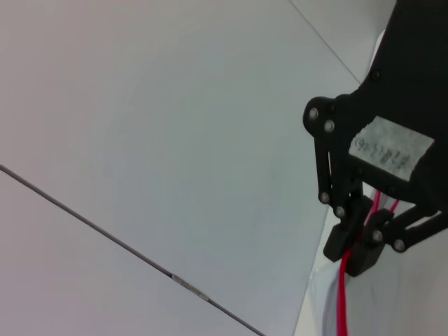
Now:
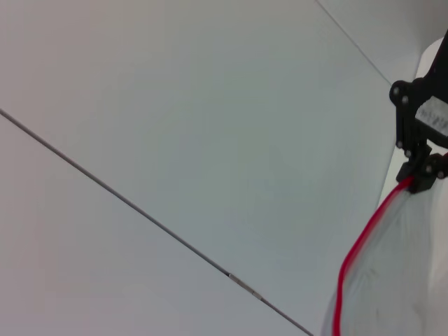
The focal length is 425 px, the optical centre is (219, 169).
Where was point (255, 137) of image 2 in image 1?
[203, 124]
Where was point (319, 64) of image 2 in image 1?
[272, 47]
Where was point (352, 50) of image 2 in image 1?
[307, 34]
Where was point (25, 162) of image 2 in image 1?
out of view
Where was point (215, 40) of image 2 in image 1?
[157, 16]
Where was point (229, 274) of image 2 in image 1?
[172, 275]
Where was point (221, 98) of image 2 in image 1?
[164, 80]
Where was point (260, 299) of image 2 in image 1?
[206, 300]
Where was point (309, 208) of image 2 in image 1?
[260, 200]
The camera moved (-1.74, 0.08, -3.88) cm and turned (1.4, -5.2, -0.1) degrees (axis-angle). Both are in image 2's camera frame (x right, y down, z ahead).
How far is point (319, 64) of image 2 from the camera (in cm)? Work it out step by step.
In image 1: (272, 47)
Lens distortion: small
With the camera's turn undone = (272, 47) rotated by (-1.4, 5.2, 0.1) degrees = (311, 56)
Shift in x = 311 - 319 = -8 px, too small to triangulate
Estimated depth ~ 55.6 cm
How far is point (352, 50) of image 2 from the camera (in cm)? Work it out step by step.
In image 1: (307, 34)
Lens distortion: small
With the camera's turn undone = (307, 34) rotated by (-1.4, 5.2, 0.1) degrees = (348, 43)
Shift in y = 43 - 50 = -7 px, too small to triangulate
Estimated depth ~ 60.0 cm
